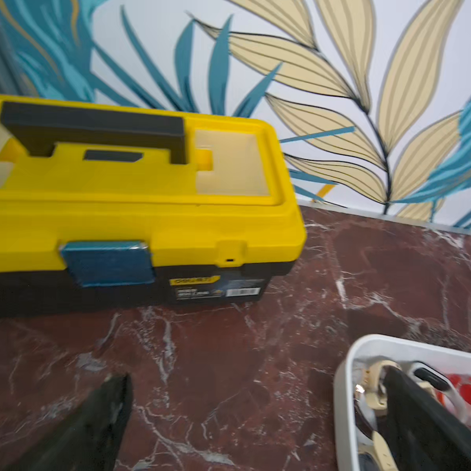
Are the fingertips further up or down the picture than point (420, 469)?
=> The fingertips are further up in the picture.
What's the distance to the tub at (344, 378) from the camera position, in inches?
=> The depth is 11.1 in.
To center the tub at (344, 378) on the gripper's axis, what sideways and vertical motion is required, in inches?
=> To center the tub at (344, 378) on the tool axis, the gripper moves 3.7 in right and 6.6 in down.
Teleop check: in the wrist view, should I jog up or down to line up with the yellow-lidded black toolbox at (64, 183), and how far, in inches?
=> The yellow-lidded black toolbox at (64, 183) is 1.0 in up.
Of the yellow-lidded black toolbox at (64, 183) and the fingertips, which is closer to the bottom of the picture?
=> The fingertips are nearer the bottom of the picture than the yellow-lidded black toolbox at (64, 183).
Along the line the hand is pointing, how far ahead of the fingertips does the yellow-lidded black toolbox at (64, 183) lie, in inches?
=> Estimated 5.7 in.
